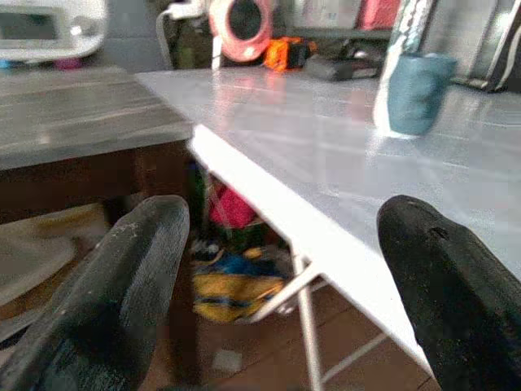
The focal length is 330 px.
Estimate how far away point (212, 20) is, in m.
0.66
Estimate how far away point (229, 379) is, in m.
0.84
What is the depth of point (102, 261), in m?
0.06
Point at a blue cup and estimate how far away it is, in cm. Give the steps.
Pixel: (420, 77)
Edges: (389, 81), (442, 102)
Apparent span = sqrt((442 - 389)^2 + (102 - 81)^2) = 57 px
Actual span: about 6.3 cm
Depth = focal length * actual span / apparent span = 330 * 6.3 / 57 = 36.5 cm
